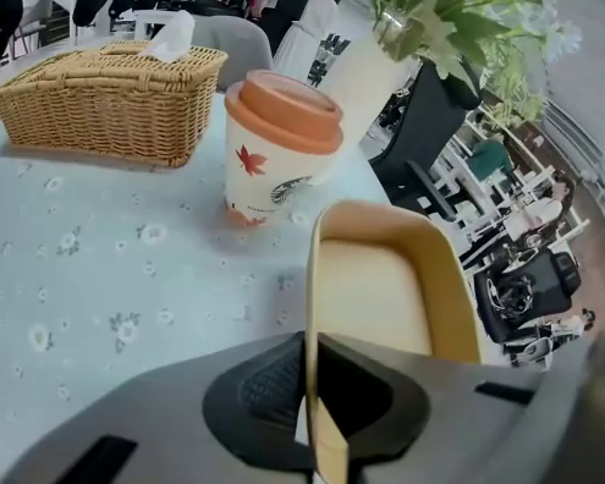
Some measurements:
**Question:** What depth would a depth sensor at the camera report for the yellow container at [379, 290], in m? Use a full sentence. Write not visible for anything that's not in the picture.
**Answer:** From the lens, the yellow container at [379, 290] is about 0.152 meters away.

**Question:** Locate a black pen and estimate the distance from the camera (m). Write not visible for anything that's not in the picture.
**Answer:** not visible

